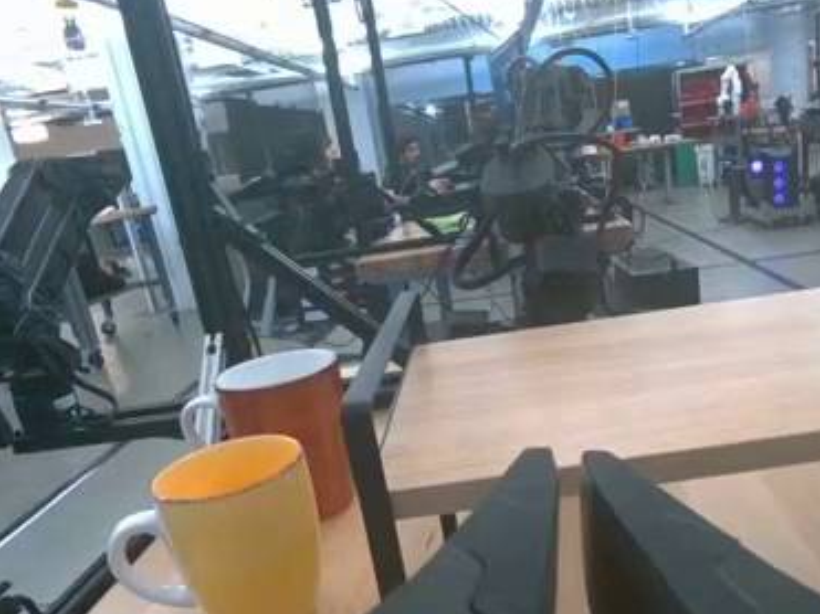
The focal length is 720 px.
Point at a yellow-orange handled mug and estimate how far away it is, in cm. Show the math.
Position in the image: (233, 517)
Edges: (113, 531), (317, 531)
Size in the image = 317 - 113 = 204 px
Physical size ≈ 11.5 cm
Distance = focal length * physical size / size in the image = 720 * 11.5 / 204 = 40.6 cm
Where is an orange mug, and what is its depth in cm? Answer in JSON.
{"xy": [277, 396], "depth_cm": 50.8}
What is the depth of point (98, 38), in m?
4.003
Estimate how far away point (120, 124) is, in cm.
410.6
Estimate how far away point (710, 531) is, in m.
0.079
